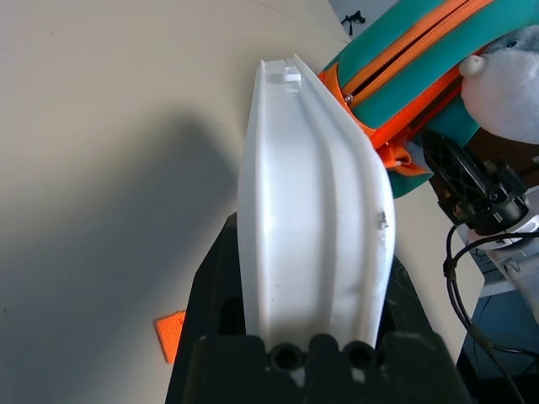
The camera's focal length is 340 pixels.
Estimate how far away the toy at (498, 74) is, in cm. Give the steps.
Real size ≈ 7.2 cm
Endpoints: (498, 39), (498, 135)
Size in pixels = 135 - 39 = 96 px
Depth = focal length × real size / size in pixels = 340 × 7.2 / 96 = 25.5 cm
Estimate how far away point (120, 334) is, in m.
0.191
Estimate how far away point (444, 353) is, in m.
0.062
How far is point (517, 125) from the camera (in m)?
0.253
